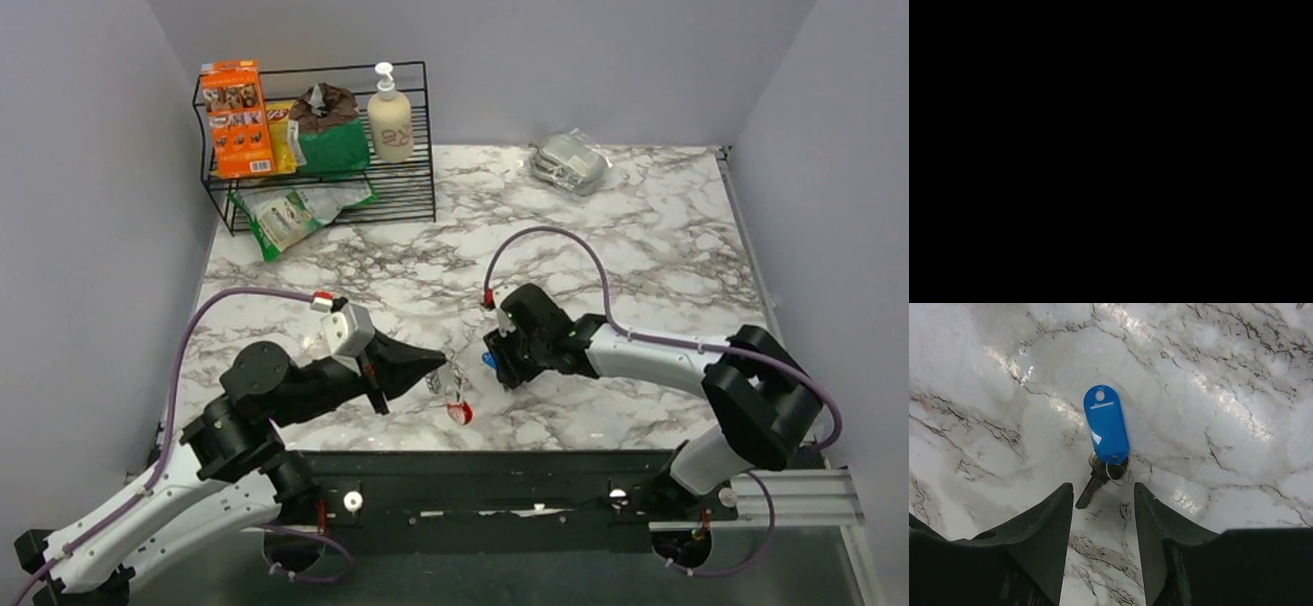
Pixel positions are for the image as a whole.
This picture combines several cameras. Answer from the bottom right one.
Operator: Checking: how far is the blue plastic tag near column 1106, row 429 from my camera right now? Measure in cm. No need to be exact. Reply in plain English.
Robot: It's about 15 cm away.
Operator: does the silver key near column 1095, row 480 exceed 11 cm in distance from the camera
Robot: Yes
Operator: Guess how far the spot at column 978, row 391 is from the lens. Measure in cm. No need to be exact. Reply in plain English.
Robot: The spot at column 978, row 391 sits about 16 cm away.
